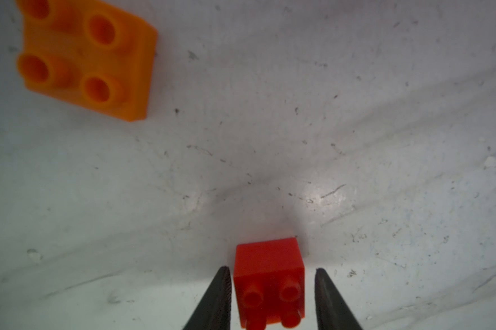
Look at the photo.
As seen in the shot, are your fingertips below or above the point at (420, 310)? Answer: Above.
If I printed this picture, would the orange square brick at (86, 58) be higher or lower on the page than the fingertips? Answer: Higher.
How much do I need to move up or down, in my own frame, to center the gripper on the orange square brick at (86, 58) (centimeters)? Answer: 9.0 cm up.
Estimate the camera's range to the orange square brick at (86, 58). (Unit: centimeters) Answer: About 5.8 cm.
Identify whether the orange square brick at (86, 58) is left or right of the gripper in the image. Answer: Left.
